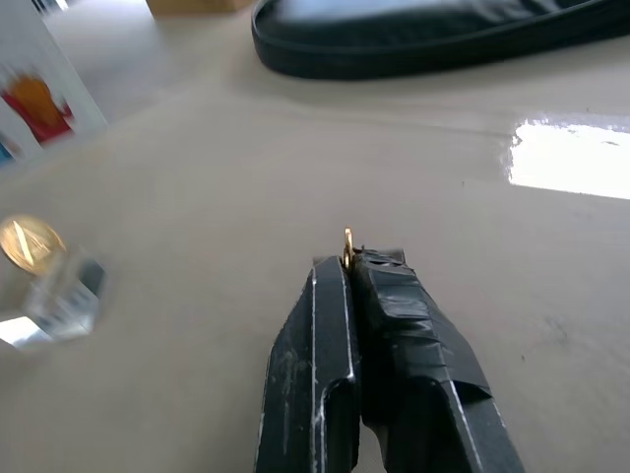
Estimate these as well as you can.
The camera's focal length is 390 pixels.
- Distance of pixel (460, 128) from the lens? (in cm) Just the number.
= 20
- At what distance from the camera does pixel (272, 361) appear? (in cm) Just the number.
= 7
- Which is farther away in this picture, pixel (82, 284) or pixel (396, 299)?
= pixel (82, 284)
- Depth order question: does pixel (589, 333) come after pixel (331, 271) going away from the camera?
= yes
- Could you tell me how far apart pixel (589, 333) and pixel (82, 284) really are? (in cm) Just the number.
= 17
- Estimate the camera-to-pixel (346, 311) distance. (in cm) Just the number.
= 7
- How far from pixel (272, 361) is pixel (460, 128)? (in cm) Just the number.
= 17
